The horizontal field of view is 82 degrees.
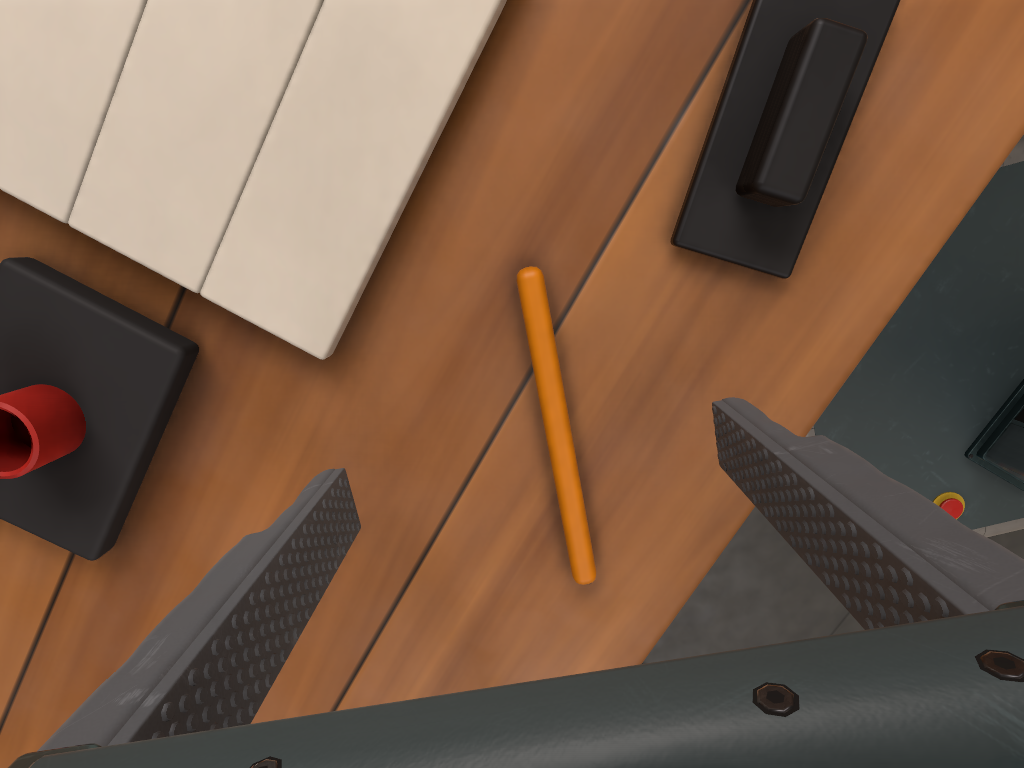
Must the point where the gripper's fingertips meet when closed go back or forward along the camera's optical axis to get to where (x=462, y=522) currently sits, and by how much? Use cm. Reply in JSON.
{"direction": "forward", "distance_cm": 3.6}

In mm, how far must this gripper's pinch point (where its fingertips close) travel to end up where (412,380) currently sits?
59

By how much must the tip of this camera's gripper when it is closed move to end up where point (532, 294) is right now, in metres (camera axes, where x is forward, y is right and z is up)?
(0.003, 0.001, 0.061)

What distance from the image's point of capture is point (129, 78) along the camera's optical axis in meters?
0.193

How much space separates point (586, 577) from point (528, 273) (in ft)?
0.404

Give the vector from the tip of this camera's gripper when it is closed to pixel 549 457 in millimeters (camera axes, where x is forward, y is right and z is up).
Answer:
(29, 8, 0)

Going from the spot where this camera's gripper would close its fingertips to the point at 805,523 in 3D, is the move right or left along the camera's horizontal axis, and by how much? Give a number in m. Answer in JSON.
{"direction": "right", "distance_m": 0.062}

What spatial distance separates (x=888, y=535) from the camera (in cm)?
10.7

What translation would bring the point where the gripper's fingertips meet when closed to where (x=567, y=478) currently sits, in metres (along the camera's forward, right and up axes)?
(0.020, 0.015, -0.008)

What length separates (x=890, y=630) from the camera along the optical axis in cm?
7.0

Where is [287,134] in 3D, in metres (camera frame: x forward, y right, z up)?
(0.197, -0.076, 0.084)

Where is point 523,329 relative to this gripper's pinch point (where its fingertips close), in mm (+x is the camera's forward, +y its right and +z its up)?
(16, -2, 50)

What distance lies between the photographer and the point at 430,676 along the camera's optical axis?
0.260 meters

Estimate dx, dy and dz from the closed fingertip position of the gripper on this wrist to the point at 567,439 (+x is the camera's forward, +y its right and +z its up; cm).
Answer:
(1.7, 1.4, 0.8)

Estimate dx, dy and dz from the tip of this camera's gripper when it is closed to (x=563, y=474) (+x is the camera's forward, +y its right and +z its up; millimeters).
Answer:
(20, 13, -6)

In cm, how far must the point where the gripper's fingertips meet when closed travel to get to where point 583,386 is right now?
4.1

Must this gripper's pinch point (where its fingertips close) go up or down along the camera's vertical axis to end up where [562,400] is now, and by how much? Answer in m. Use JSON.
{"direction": "up", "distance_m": 0.023}

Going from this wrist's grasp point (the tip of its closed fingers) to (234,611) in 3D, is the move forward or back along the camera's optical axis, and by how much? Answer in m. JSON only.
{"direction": "back", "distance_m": 0.079}
